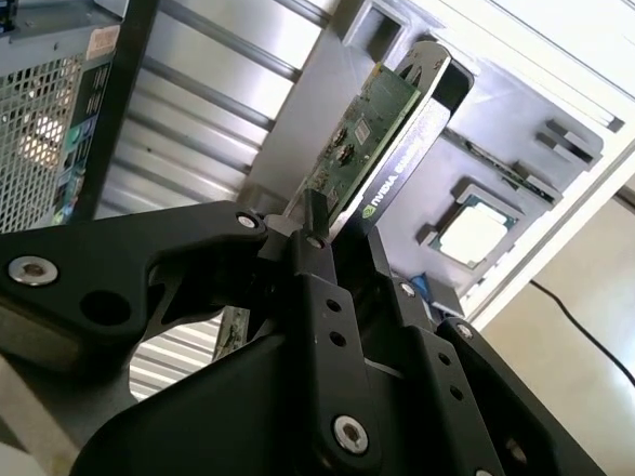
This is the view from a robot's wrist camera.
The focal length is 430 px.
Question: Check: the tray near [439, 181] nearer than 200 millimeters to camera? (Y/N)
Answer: N

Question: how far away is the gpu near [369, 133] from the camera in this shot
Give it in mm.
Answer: 135 millimeters or so.

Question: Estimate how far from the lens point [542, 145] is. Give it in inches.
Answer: 12.1 inches.

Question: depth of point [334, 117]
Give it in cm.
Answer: Depth: 30.1 centimeters.

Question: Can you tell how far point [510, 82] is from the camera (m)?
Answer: Approximately 0.287 meters.

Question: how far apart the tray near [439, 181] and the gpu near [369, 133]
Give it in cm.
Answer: They're about 20.3 centimeters apart.

